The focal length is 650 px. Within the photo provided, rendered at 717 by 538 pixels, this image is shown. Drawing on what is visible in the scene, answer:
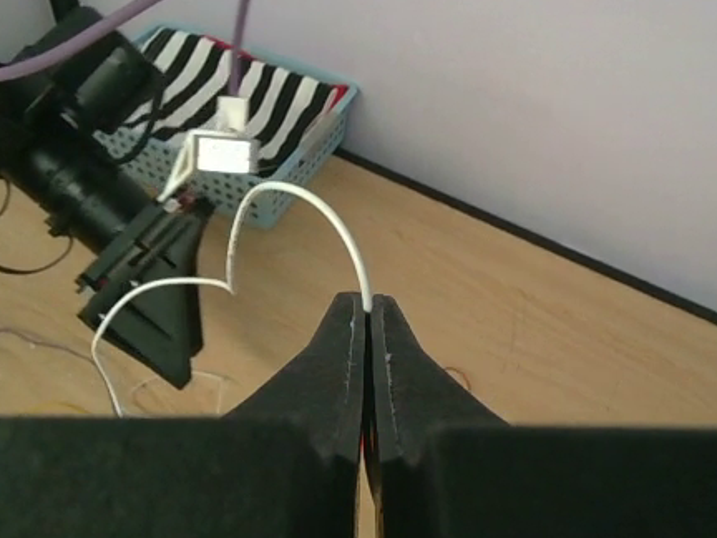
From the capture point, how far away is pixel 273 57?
80.2cm

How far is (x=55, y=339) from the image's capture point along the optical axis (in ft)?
2.02

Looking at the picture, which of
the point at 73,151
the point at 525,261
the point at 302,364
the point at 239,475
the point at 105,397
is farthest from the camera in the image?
the point at 525,261

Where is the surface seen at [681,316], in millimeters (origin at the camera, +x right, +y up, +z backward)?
(334, -49, -662)

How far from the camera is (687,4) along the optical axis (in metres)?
0.52

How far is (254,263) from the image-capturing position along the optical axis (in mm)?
688

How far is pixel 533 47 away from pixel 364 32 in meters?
0.20

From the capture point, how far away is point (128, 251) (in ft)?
1.39

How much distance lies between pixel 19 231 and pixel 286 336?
31.7 cm

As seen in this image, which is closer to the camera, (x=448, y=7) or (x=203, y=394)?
(x=203, y=394)

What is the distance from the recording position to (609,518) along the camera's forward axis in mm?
31

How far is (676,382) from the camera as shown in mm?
611

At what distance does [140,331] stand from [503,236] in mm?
430

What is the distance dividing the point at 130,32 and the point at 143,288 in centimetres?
63.5

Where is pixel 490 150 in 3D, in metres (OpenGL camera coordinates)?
(0.149, 0.134, -0.724)

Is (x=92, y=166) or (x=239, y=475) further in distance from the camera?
(x=92, y=166)

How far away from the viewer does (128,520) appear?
0.105 ft
